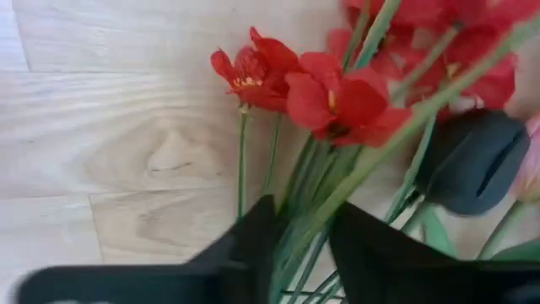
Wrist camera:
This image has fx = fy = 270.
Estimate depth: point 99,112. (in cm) 10.0cm
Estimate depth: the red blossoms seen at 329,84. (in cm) 7.8cm
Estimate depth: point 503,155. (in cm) 9.9cm
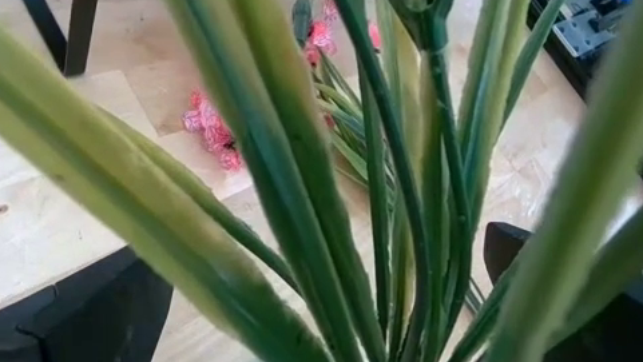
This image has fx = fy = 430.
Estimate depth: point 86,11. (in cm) 18.0cm
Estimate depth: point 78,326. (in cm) 6.4cm
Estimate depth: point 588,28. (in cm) 61.3cm
